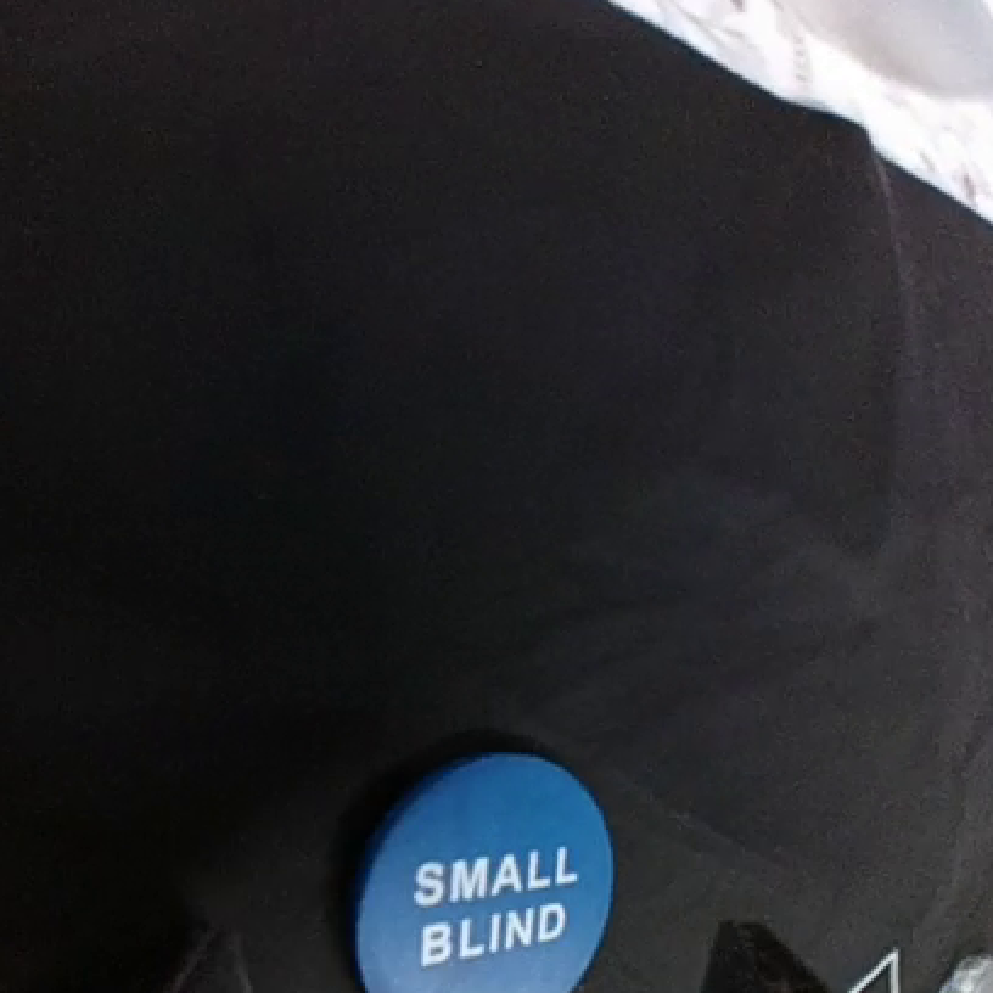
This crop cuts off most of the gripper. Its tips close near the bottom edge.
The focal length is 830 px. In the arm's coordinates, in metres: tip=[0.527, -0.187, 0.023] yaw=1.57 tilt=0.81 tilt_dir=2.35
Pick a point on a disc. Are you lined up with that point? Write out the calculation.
Disc: pixel (483, 901)
Going straight down, the gripper lands at: (402, 924)
Offset right in the image ≈ 0.014 m
Offset up in the image ≈ 0.001 m
Image right, in the arm's axes = (cos(yaw), sin(yaw)) = (cos(1.57), sin(1.57)) = (0.001, 1.000)
Image up, in the arm's axes = (-sin(yaw), cos(yaw)) = (-1.000, 0.001)
Move = offset right × image right + offset up × image up = 0.014 × (0.001, 1.000) + 0.001 × (-1.000, 0.001) = (-0.001, 0.014) m
Goal = tip + move = (0.527, -0.187) + (-0.001, 0.014) = (0.526, -0.173) m
Length of the move = √((-0.001)² + 0.014²) = 0.014 m
Lined up (within 0.02 m)? 0.014 < 0.02, so yes
